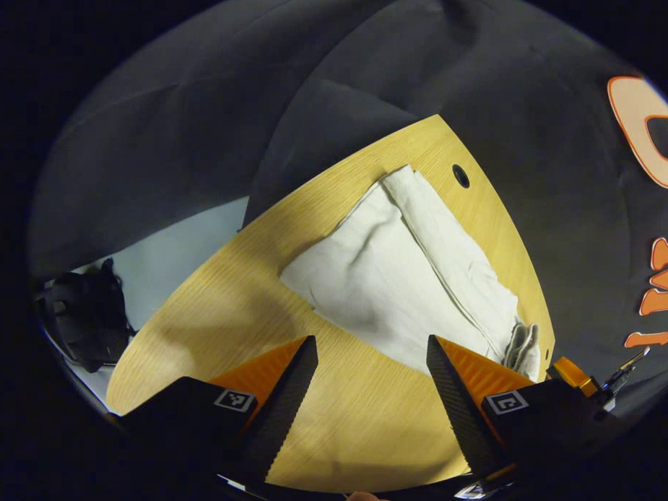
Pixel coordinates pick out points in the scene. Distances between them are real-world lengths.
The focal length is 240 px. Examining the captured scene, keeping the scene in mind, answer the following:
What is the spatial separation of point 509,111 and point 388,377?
595mm

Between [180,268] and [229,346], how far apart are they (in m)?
0.905

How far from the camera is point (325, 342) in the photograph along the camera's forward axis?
0.186 meters

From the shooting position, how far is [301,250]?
19.3 cm

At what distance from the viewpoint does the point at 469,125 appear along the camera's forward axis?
401 mm

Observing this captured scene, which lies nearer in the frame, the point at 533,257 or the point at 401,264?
the point at 401,264

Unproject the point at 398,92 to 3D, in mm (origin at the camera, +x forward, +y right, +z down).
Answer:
(373, 121, -390)

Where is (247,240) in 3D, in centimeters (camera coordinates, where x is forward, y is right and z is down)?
(17.3, -6.8, -0.9)

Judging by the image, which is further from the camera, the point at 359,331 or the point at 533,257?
the point at 533,257

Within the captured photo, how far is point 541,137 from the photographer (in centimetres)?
28.4

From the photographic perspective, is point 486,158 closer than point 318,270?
No

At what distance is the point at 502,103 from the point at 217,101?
598mm

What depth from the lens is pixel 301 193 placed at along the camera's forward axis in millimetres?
205

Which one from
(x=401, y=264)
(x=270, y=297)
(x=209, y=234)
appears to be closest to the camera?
(x=270, y=297)

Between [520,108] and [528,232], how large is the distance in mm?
396

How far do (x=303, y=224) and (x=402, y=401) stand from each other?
24.4 cm

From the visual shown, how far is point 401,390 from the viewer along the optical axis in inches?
8.15

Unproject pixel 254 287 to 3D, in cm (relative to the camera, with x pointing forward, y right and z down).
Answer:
(16.8, -6.2, 3.2)

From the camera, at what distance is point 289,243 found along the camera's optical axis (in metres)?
0.190

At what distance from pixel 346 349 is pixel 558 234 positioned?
64.2 cm

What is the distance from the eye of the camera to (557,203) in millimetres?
355

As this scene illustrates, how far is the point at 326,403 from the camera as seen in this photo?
169 mm

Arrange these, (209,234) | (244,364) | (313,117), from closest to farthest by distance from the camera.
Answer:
1. (244,364)
2. (313,117)
3. (209,234)
